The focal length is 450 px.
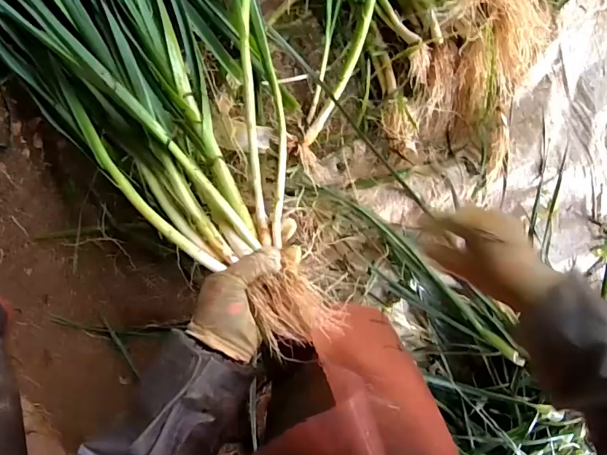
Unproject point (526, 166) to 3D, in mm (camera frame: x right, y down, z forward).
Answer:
(312, -77, 566)

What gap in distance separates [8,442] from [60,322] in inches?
9.40

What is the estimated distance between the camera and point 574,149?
584mm

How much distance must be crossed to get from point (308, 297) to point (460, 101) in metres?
0.328

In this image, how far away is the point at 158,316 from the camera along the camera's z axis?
59.9 cm

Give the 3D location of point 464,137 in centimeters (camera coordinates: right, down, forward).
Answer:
(21.8, -11.4, 56.7)

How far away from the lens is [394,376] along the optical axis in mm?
369

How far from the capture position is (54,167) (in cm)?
52.2

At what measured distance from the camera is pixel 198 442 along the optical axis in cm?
34.4

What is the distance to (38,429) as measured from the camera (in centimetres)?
60.1

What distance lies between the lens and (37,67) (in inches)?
17.96

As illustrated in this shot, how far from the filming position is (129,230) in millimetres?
553

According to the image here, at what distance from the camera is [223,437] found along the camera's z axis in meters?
0.368

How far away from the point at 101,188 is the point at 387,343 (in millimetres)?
391

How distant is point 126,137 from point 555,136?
22.63 inches

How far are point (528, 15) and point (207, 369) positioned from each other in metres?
0.547

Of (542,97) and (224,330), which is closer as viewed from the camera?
(224,330)

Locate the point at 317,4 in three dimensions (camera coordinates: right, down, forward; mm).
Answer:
(25, -274, 508)

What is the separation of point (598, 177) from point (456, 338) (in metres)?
0.340
